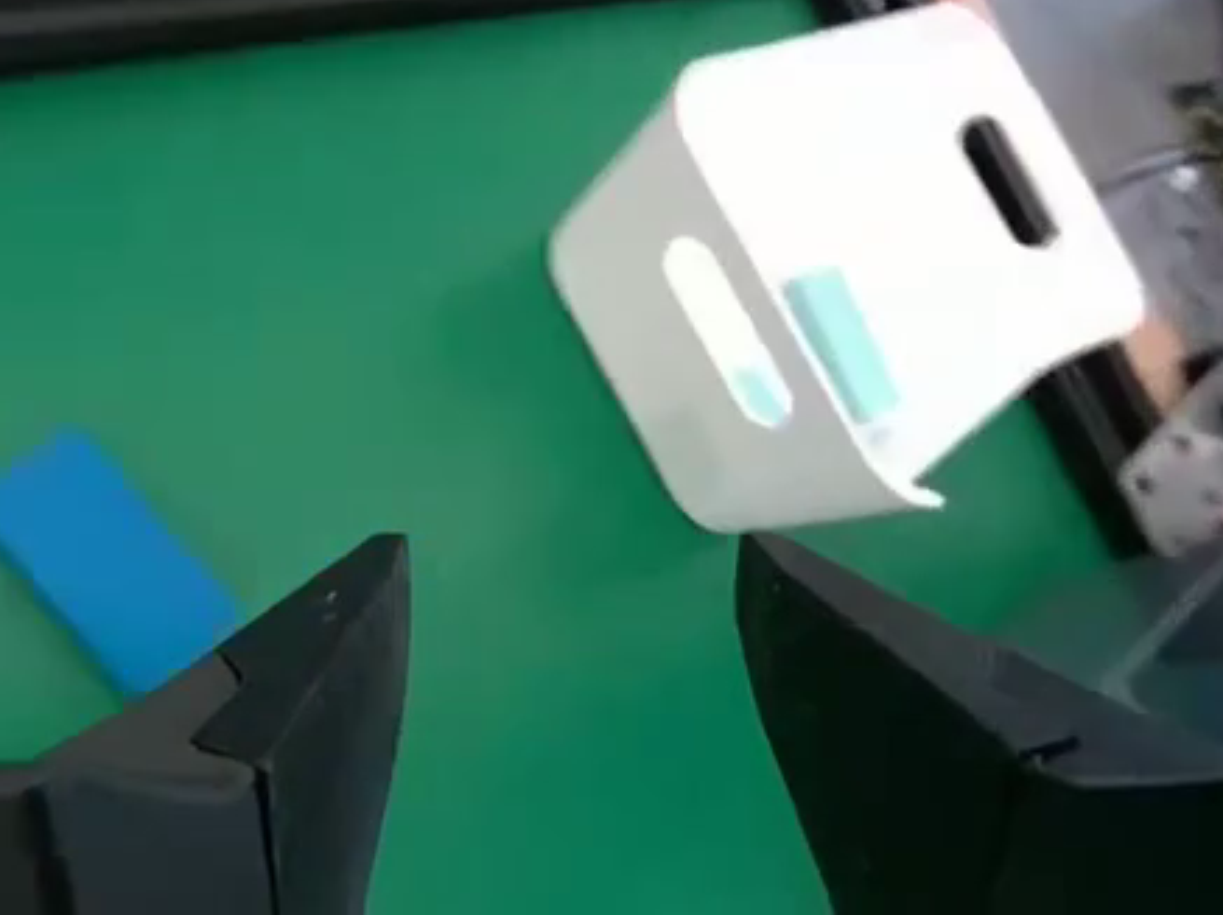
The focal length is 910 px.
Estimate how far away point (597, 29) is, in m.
0.34
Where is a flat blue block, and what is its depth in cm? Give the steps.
Position in the image: (104, 558)
Edges: (48, 608), (155, 514)
Size in pixels = √((155 - 48)² + (608 - 514)²) = 142 px
Actual size ≈ 2.9 cm
Depth = focal length · actual size / size in pixels = 910 · 2.9 / 142 = 18.6 cm
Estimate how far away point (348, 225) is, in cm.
26.7
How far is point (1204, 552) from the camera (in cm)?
35.0
